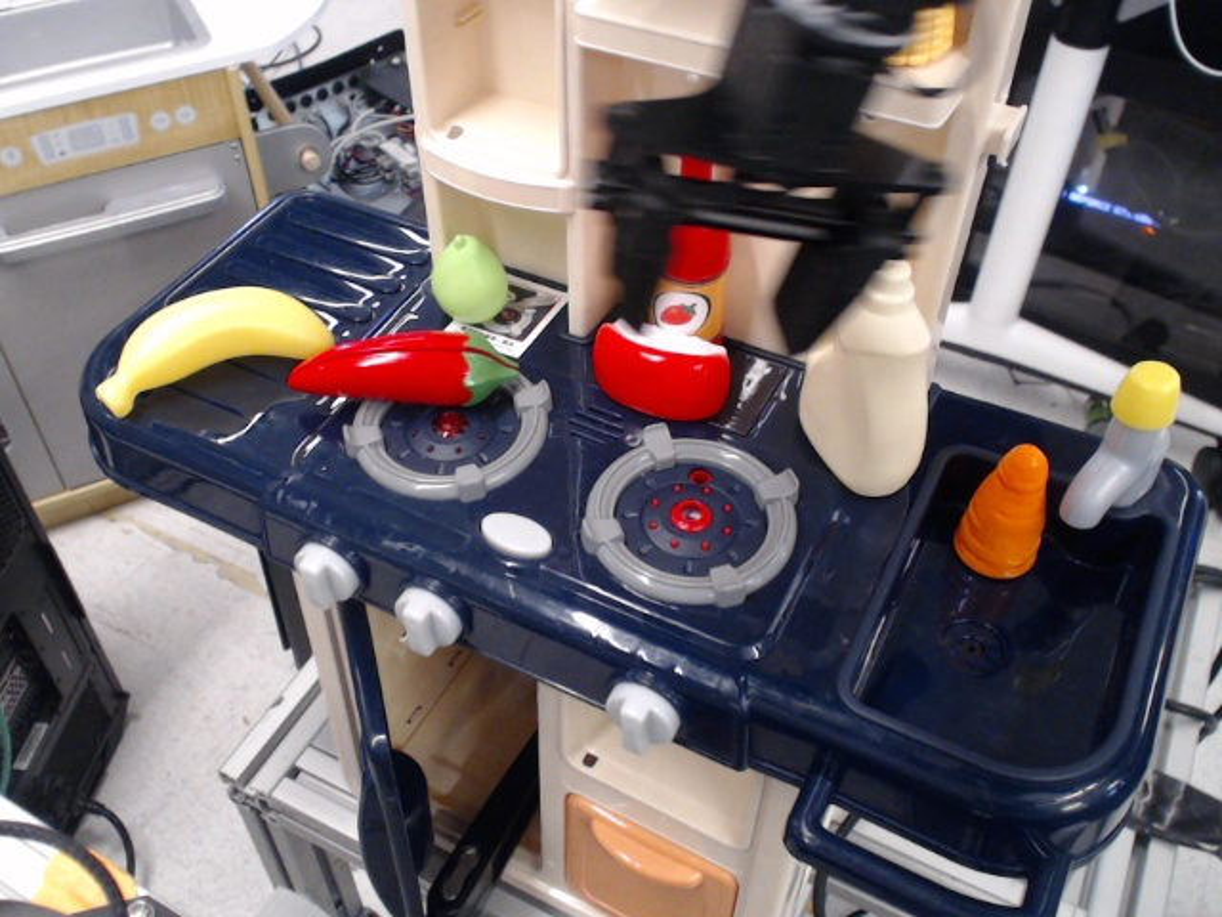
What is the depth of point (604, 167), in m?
0.32
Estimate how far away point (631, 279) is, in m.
0.34
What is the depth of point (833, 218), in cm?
33.8
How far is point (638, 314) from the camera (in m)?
0.35
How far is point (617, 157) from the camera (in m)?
0.32
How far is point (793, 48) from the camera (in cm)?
28.7
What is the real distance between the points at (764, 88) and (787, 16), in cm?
2.2
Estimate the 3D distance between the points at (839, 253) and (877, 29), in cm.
7.2
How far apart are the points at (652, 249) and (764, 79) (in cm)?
5.6
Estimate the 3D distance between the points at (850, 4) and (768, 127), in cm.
3.8
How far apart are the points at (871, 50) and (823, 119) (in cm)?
2.7
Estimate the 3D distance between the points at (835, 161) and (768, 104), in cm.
2.7
